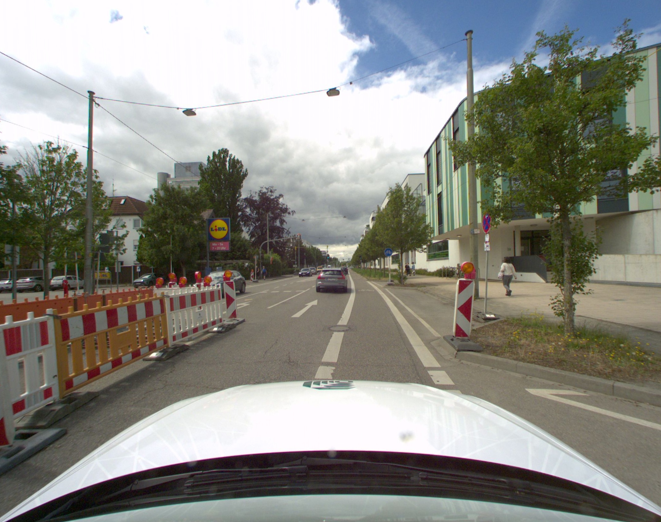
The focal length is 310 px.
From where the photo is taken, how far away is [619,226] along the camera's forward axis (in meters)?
16.5

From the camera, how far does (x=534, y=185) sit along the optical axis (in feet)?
18.0

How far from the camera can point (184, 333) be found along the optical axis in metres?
6.03

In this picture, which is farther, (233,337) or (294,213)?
(294,213)

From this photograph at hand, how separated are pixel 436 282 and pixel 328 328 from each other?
1731 centimetres

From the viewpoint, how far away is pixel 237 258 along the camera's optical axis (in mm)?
43181

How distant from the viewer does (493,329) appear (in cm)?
634

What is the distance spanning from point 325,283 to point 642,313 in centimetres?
1240

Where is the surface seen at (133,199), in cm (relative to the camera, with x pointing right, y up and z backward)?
(-2650, 813, -4095)

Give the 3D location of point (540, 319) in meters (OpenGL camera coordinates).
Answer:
(4.98, -1.36, -7.42)

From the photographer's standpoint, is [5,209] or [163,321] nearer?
[163,321]

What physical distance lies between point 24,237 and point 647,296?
2281cm

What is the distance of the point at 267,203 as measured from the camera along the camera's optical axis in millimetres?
67585

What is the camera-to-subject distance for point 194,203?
32.6 metres

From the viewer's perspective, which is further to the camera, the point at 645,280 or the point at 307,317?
the point at 645,280

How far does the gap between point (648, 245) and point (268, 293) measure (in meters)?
19.1

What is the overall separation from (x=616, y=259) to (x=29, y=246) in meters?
28.6

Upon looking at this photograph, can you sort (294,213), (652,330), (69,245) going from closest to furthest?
1. (652,330)
2. (69,245)
3. (294,213)

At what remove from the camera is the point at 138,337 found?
4.73 m

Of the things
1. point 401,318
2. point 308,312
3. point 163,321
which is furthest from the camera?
point 308,312

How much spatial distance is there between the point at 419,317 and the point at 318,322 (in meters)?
2.95

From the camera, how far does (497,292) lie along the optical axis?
531 inches

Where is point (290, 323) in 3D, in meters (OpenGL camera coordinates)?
(-1.05, -1.60, -7.91)
